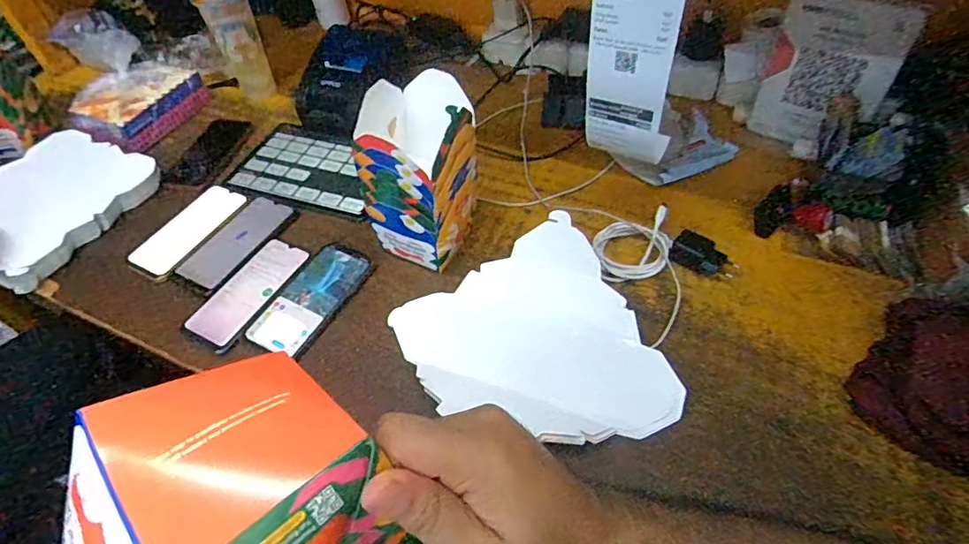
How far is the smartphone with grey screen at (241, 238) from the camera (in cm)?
72.9
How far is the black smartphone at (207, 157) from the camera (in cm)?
89.6
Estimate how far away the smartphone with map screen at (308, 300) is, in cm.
65.6
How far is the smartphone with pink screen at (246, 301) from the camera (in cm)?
67.1
